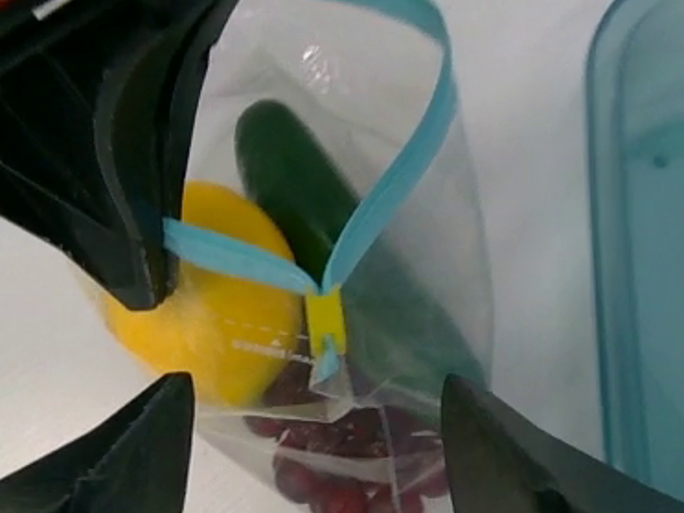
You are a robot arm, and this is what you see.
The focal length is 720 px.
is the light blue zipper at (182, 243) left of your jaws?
Yes
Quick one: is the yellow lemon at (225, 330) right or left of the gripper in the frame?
left
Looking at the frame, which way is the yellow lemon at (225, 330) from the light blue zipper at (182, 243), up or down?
down
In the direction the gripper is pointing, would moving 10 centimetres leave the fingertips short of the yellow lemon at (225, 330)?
No
